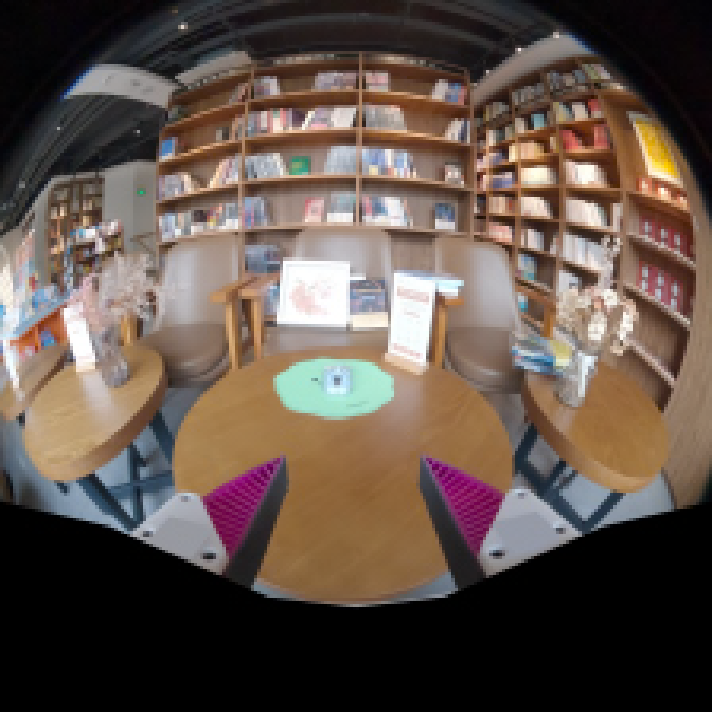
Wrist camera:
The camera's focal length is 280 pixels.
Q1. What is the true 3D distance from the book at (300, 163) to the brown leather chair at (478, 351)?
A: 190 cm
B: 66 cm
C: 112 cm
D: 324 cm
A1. A

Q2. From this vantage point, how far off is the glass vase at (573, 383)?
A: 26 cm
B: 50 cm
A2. B

